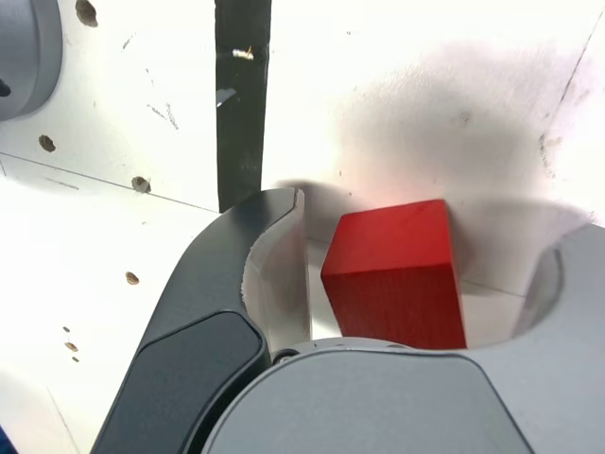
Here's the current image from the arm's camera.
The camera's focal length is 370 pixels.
<question>Check whether the distance from the camera to the thin black strip at 242,105 is below 30 cm. (yes/no)</question>
<answer>Yes.</answer>
<question>Check whether the distance from the camera to the spot at 97,207 is below 11 cm. (yes/no)</question>
<answer>No.</answer>
<question>Check whether the distance from the camera to the red cube at 397,274 is below 8 cm. (yes/no)</question>
<answer>No.</answer>
